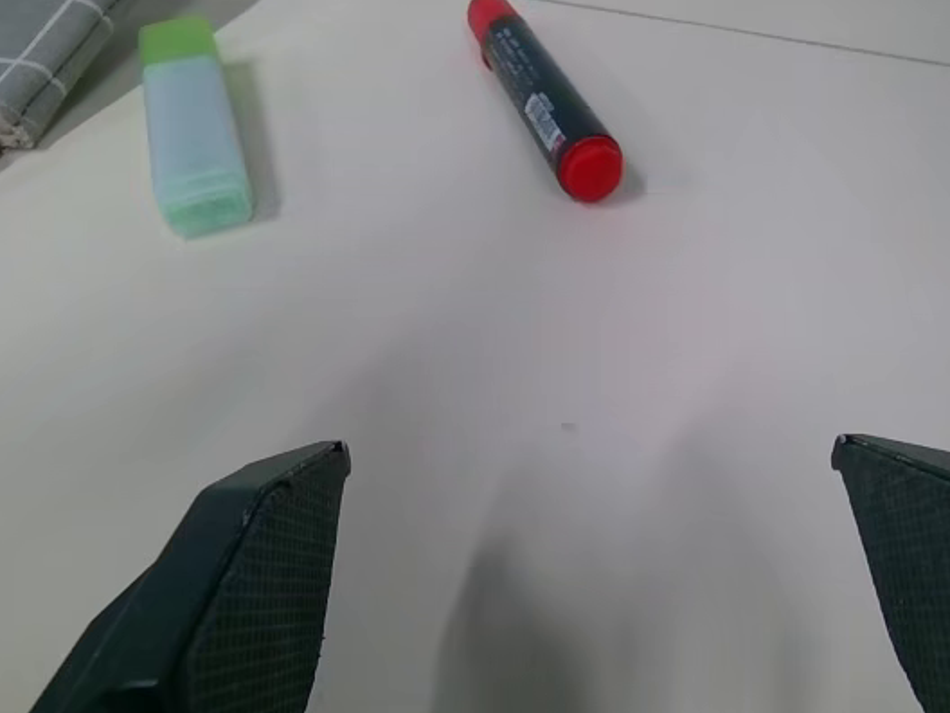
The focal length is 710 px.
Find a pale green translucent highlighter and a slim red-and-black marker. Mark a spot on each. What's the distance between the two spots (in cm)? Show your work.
Pale green translucent highlighter: at (202, 189), depth ≈ 18.2 cm
Slim red-and-black marker: at (587, 161), depth ≈ 18.5 cm
Offset in the image plane ≈ 10.0 cm
Depth offset = 18.5 − 18.2 = 0.3 cm
Distance = √(offset in the image plane² + depth offset²) = √(10.0² + 0.3²) = 10.0 cm
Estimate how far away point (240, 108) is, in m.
0.225
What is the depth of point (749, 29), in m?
0.242
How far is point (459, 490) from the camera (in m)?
0.142
